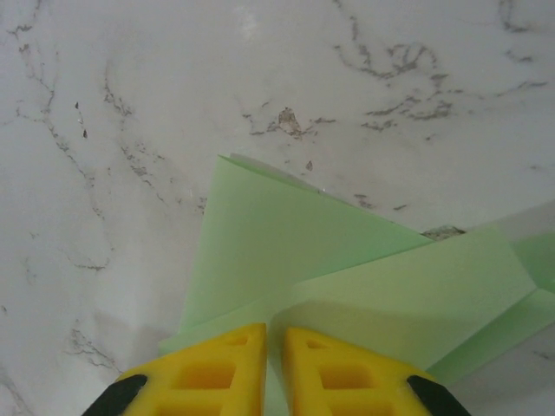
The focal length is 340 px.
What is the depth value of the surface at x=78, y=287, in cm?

~13.6 centimeters

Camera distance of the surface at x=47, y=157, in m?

~0.132 meters

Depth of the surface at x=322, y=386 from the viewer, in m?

~0.060 meters

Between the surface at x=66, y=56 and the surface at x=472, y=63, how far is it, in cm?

~12.5 centimeters

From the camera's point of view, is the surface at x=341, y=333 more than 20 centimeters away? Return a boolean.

False

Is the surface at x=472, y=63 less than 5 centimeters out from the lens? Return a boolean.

False

